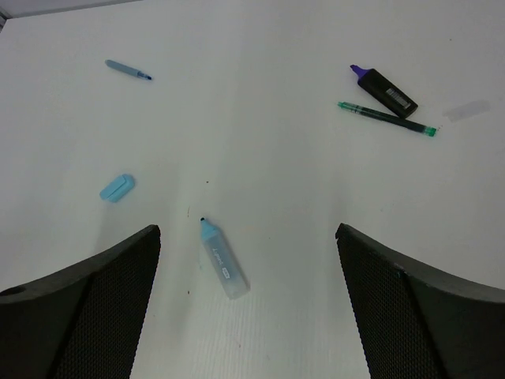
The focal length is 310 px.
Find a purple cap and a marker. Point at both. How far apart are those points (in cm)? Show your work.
Purple cap: pixel (357, 69), depth ~ 39.1 cm
Marker: pixel (367, 112), depth ~ 37.0 cm
Difference across the image ~ 6.1 cm
Depth difference = 39.1 - 37.0 = 2.1 cm
Distance = sqrt(difference across the image**2 + depth difference**2) = sqrt(6.1**2 + 2.1**2) = 6.5 cm
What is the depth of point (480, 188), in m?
0.317
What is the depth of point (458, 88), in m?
0.359
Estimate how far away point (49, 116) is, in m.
0.520
